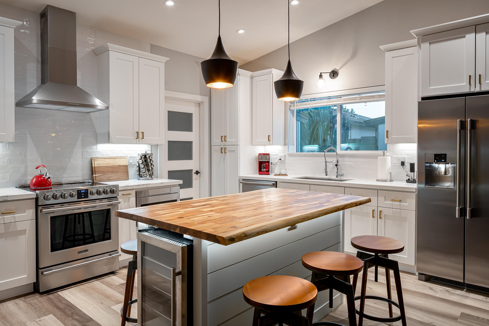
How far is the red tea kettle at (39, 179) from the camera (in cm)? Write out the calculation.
Edge pixels: (40, 164), (40, 189)
Real size ≈ 26.2 cm
Size in the image = 189 - 164 = 25 px
Focal length ≈ 320 px
Depth = focal length × real size / size in the image = 320 × 26.2 / 25 = 335.4 cm
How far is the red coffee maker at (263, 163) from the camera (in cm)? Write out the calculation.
Edge pixels: (264, 153), (263, 174)
Real size ≈ 35.9 cm
Size in the image = √((264 - 263)² + (174 - 153)²) = 21 px
Depth = focal length × real size / size in the image = 320 × 35.9 / 21 = 547.0 cm
